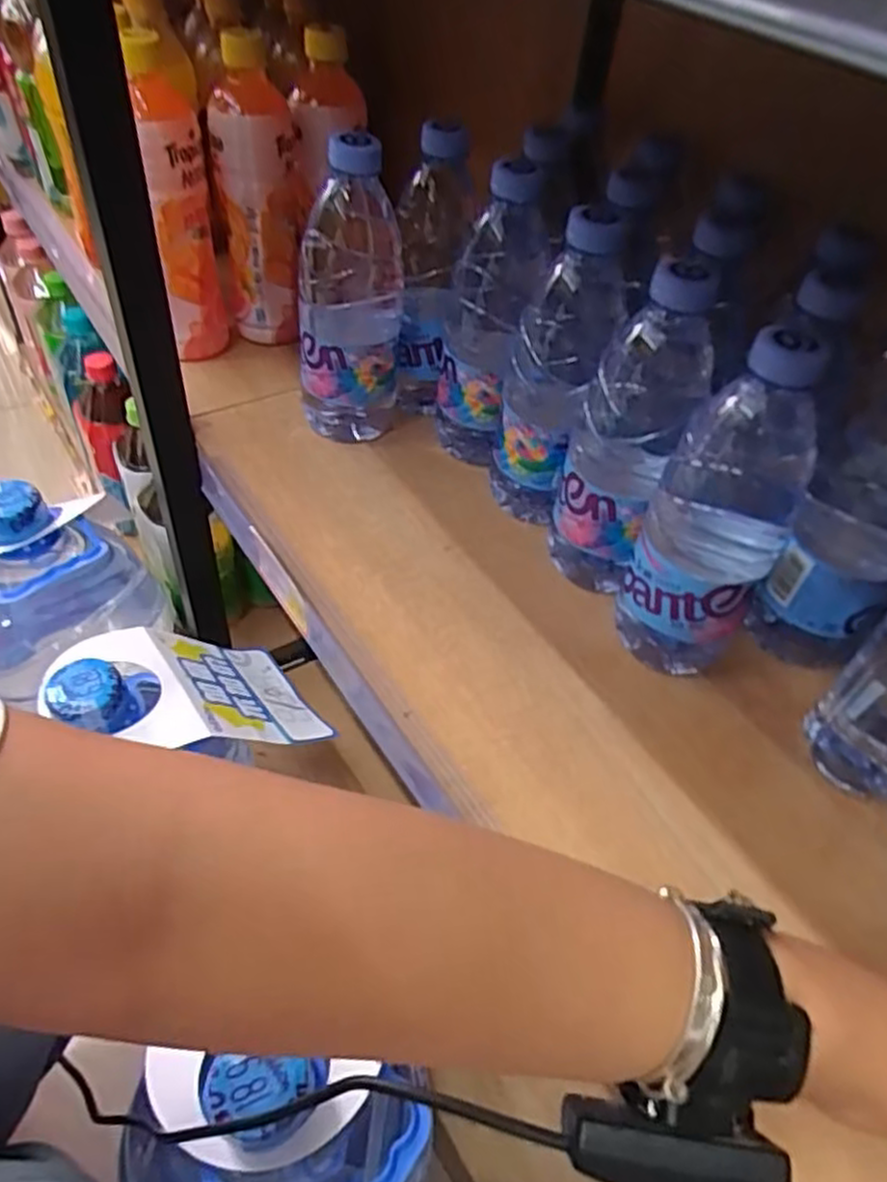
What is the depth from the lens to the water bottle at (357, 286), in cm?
50.8
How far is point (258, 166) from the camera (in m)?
0.56
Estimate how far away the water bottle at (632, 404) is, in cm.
42.7
